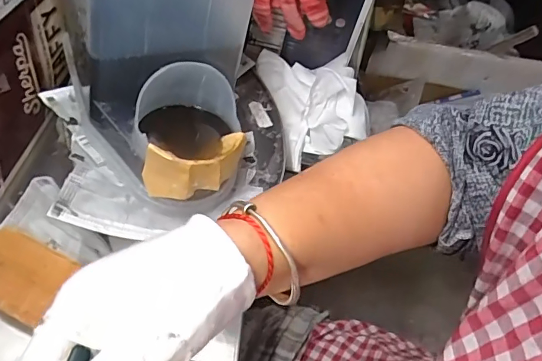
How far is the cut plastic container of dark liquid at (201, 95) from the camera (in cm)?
36.4
